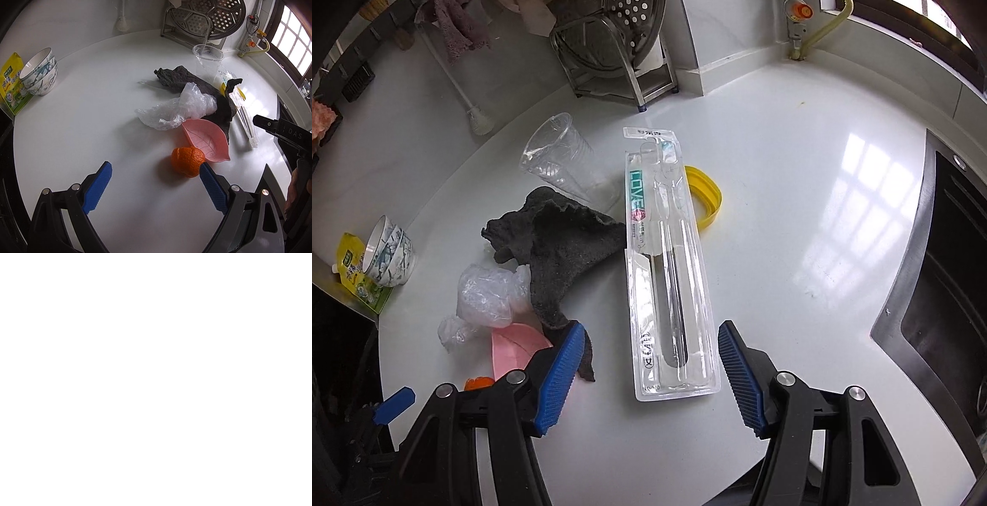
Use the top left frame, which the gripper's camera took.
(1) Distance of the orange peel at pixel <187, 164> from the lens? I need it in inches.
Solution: 5 in
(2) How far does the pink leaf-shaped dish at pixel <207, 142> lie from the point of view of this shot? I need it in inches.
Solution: 7 in
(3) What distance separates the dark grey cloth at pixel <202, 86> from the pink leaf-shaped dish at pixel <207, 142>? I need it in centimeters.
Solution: 12 cm
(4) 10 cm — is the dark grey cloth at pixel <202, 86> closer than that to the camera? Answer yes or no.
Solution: no
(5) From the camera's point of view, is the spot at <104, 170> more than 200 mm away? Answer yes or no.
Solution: no
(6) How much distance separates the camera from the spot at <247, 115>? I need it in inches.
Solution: 8 in
